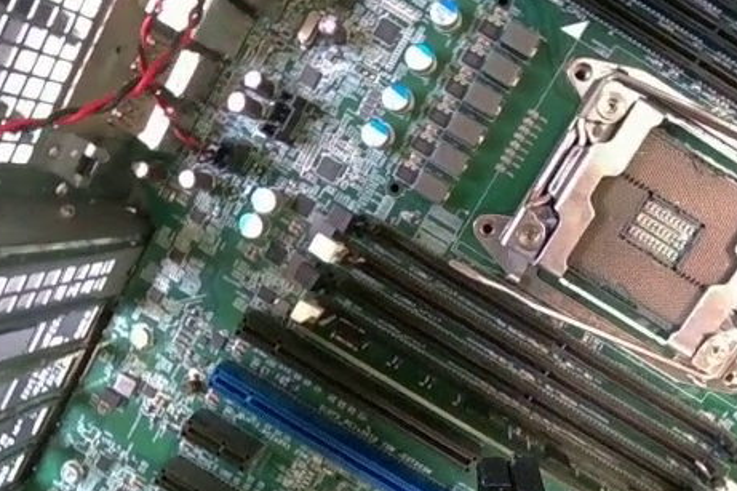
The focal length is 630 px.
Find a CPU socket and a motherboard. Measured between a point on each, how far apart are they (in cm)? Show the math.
CPU socket: pixel (673, 218), depth ≈ 19.7 cm
Motherboard: pixel (488, 211), depth ≈ 20.2 cm
Offset in the image plane ≈ 5.8 cm
Depth offset = 20.2 - 19.7 = 0.5 cm
Total distance = √(offset in the image plane² + depth offset²) = √(5.8² + 0.5²) = 5.8 cm
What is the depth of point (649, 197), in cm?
19.6
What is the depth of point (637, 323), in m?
0.201
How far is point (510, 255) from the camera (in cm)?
20.1
